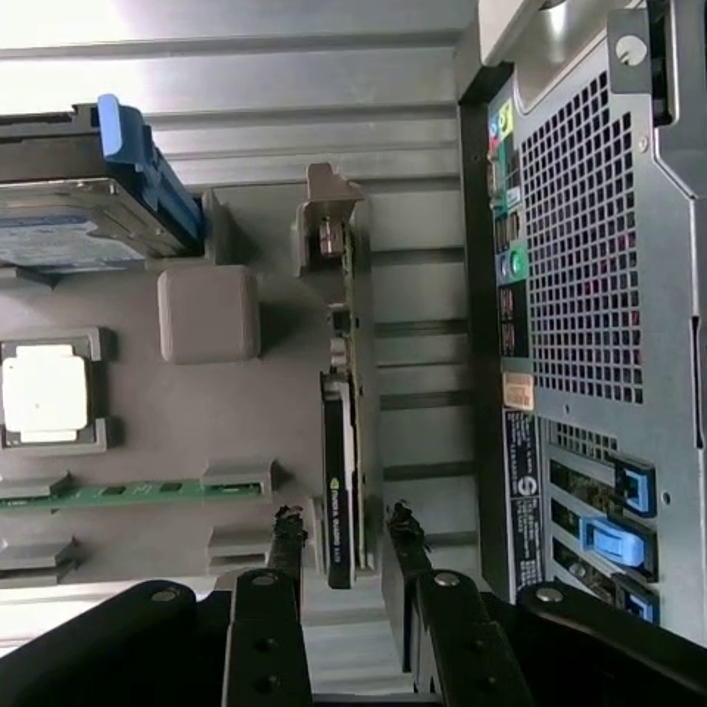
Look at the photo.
[INFO] the grey block at (209, 315) measured width (millimetres): 29
